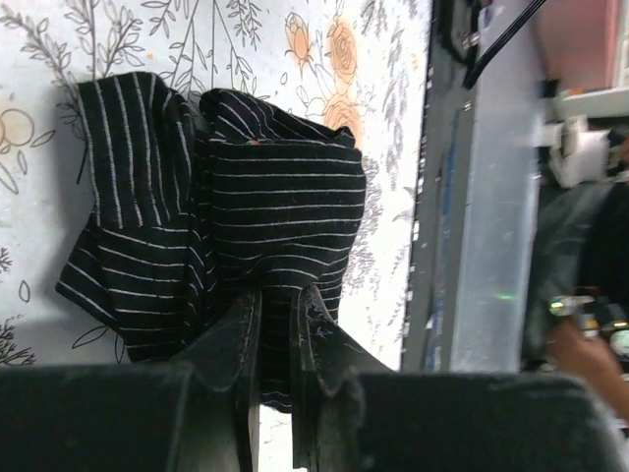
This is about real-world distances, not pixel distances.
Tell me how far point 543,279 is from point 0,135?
0.972 metres

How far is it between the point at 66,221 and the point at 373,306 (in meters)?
0.201

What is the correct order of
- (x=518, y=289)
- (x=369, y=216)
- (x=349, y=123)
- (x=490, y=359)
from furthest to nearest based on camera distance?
(x=518, y=289)
(x=490, y=359)
(x=369, y=216)
(x=349, y=123)

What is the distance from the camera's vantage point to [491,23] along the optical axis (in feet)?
1.427

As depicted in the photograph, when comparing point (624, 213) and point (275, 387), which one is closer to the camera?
point (275, 387)

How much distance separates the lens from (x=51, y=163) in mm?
107

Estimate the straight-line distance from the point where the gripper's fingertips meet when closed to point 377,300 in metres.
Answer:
0.143

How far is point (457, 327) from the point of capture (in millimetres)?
428

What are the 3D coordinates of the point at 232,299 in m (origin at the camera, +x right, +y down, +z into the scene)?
(-0.025, 0.020, 0.129)

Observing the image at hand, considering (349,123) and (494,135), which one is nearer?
(349,123)

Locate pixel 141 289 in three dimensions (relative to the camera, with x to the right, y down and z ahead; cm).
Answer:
(-4.8, 1.5, 11.4)

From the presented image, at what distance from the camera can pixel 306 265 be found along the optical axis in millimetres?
131

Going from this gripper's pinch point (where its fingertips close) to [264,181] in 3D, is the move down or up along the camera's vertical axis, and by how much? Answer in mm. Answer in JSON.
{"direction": "up", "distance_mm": 36}

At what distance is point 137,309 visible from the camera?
11.4cm

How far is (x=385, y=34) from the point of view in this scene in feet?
0.848

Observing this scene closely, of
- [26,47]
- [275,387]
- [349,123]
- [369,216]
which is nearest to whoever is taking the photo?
[26,47]

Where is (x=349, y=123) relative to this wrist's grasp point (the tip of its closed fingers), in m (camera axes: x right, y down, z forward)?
(0.030, -0.081, 0.082)

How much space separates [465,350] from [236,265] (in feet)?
1.332

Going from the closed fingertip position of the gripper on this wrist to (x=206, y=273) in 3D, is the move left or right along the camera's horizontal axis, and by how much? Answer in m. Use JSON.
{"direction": "left", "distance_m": 0.021}

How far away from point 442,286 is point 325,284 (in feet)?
0.852

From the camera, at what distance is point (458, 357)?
0.444 meters

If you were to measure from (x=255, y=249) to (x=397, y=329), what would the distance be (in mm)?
211

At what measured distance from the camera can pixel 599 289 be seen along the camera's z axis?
888mm

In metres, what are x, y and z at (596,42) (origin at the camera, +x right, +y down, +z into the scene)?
(0.412, -0.283, 0.644)

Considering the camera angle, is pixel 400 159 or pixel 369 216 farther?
pixel 400 159

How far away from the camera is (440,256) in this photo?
1.211 feet
